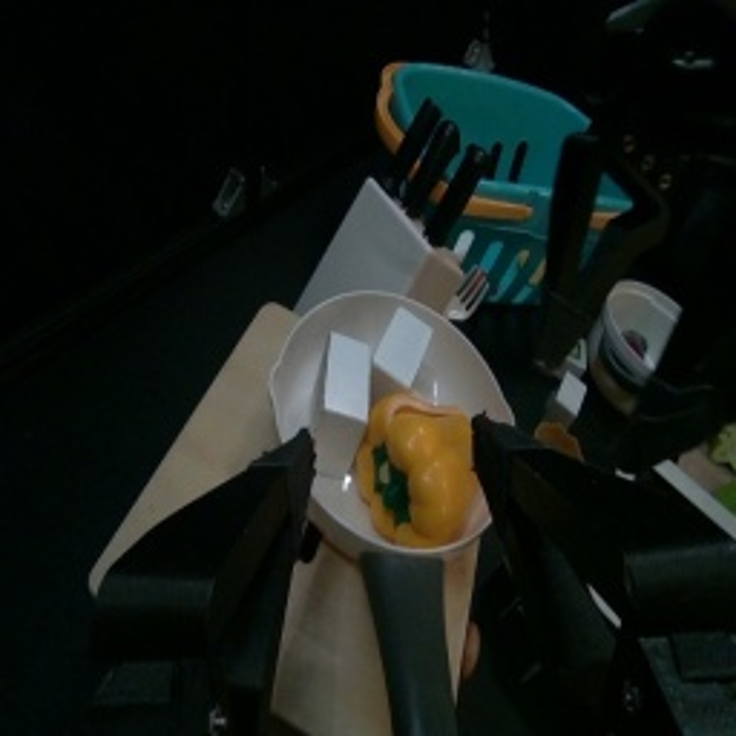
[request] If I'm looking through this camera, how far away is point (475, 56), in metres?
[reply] Estimated at 0.776 metres.
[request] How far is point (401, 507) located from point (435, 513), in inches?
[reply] I'd say 0.8 inches.
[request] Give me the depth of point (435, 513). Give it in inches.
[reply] Looks like 8.0 inches.
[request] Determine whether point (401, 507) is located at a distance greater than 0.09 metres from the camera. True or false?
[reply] True
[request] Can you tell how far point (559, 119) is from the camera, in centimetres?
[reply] Estimated at 53.1 centimetres.
